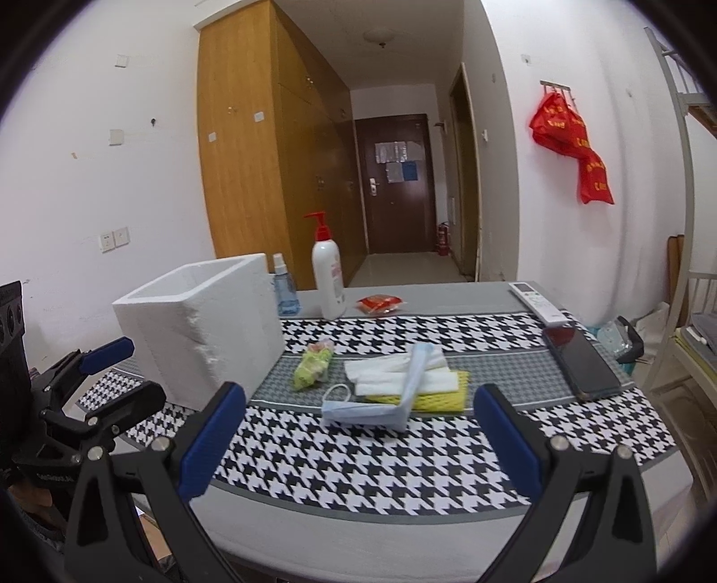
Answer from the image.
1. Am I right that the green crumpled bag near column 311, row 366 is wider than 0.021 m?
yes
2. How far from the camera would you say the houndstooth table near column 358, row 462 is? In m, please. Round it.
0.23 m
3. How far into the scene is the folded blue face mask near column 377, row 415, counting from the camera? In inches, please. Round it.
10 in
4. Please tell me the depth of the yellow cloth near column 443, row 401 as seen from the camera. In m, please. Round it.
0.28 m
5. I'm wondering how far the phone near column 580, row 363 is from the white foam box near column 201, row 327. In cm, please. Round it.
46 cm
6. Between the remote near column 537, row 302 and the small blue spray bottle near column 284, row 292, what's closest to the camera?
the remote
